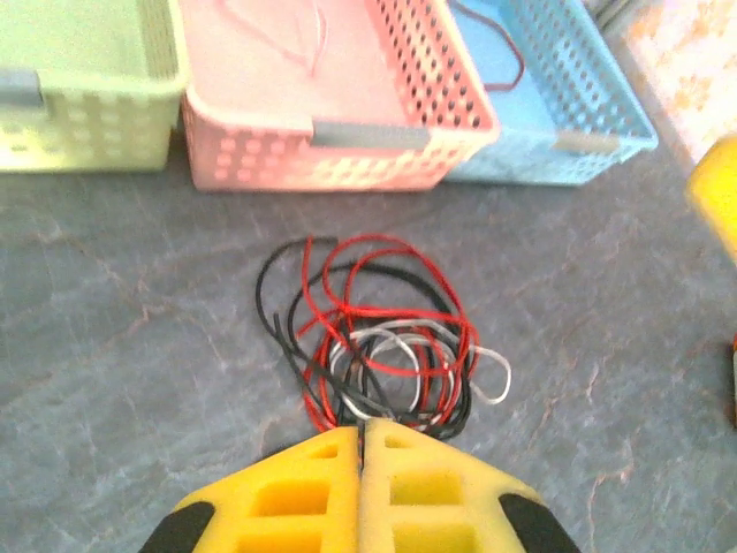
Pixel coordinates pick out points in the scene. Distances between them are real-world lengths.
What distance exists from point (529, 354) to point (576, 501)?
108mm

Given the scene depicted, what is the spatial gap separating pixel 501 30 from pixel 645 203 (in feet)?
0.884

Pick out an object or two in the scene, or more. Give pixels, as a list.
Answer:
- cables (380, 334)

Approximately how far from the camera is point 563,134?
353mm

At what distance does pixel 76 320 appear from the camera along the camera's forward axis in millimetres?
240

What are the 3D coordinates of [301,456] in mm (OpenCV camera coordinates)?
(-10, 30, 75)

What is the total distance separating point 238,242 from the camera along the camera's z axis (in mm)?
297

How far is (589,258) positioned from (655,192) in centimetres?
19.4

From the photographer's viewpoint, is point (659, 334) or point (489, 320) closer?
point (489, 320)

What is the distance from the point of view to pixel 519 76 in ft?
1.707

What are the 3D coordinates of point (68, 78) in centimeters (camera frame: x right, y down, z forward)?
(-13.2, -8.9, 20.2)

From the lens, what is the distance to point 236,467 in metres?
0.242

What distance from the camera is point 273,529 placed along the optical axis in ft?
0.193

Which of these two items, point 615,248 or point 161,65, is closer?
point 161,65

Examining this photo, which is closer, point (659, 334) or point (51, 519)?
point (51, 519)

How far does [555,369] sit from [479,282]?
9.2 centimetres

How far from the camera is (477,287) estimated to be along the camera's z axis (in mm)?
365

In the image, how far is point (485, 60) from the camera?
50.9 centimetres
